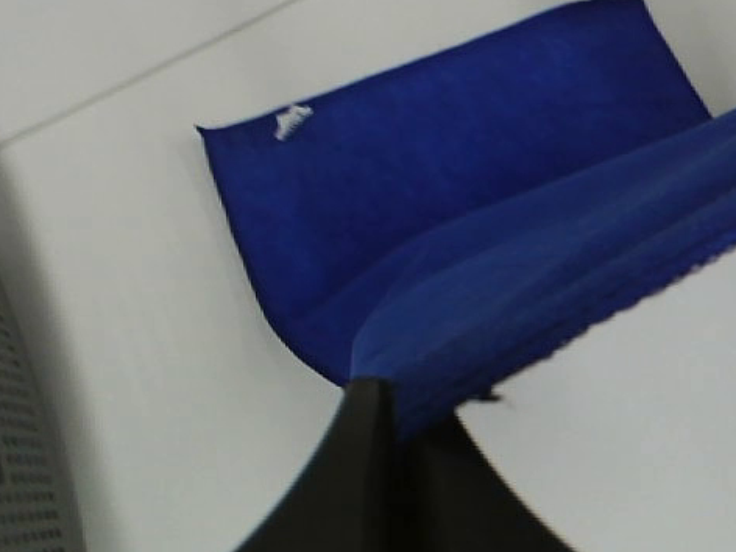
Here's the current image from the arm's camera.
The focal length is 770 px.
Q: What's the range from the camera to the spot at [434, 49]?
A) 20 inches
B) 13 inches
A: A
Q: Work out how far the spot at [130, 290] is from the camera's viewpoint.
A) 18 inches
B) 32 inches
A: A
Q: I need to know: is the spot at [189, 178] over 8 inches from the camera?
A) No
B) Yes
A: B
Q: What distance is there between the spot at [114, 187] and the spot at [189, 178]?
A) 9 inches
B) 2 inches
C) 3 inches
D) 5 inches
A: B
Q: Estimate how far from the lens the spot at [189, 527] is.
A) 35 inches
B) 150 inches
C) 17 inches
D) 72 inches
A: C
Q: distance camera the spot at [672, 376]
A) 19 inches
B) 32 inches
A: A
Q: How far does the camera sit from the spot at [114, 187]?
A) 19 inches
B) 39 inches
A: A
